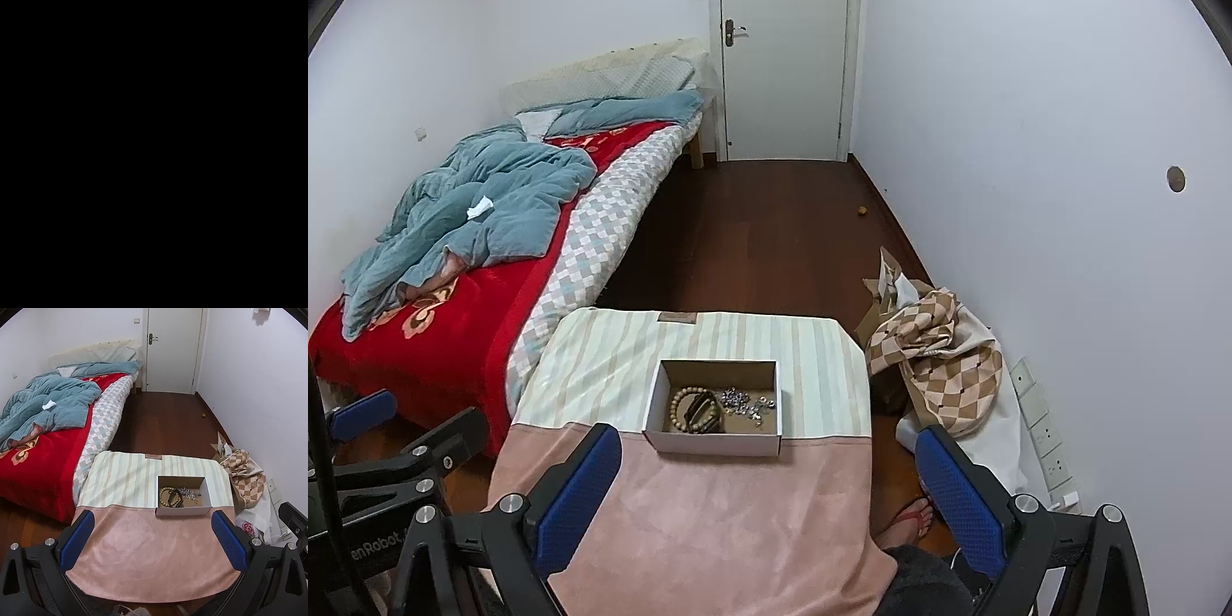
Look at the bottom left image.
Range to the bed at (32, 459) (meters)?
Approximately 0.519 m.
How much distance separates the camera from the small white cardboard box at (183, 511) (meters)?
Depth: 0.440 m.
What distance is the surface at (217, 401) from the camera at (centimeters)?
Approximately 163.2 cm.
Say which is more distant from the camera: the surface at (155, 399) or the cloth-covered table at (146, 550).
The surface at (155, 399) is the more distant one.
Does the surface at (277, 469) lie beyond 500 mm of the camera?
Yes.
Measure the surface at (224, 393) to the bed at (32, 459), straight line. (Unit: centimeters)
I'd say 183.7 cm.
